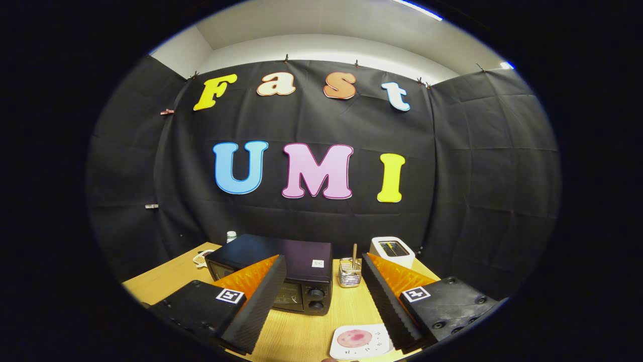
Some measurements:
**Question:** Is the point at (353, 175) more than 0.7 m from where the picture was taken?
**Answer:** Yes

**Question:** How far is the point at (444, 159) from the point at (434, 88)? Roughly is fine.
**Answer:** 0.70 m

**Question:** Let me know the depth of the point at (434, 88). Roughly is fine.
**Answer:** 0.84 m

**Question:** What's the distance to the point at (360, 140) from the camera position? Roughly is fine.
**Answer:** 0.85 m

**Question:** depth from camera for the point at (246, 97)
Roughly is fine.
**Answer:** 0.77 m

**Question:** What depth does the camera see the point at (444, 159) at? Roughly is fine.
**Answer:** 0.87 m

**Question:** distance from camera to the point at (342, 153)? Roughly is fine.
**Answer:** 0.84 m

